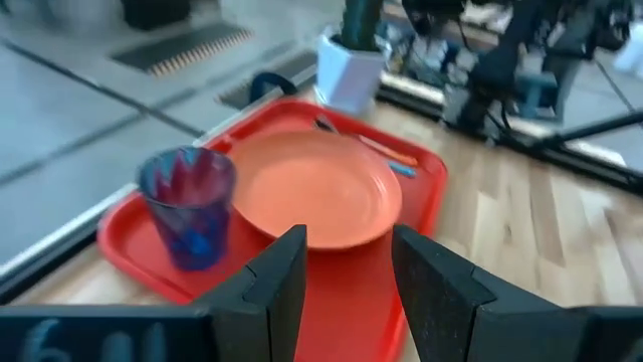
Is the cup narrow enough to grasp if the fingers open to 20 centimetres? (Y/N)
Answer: Y
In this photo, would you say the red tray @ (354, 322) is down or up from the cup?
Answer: down
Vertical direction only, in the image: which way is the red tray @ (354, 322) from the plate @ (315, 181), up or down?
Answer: down
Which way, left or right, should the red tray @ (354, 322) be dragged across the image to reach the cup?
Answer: left
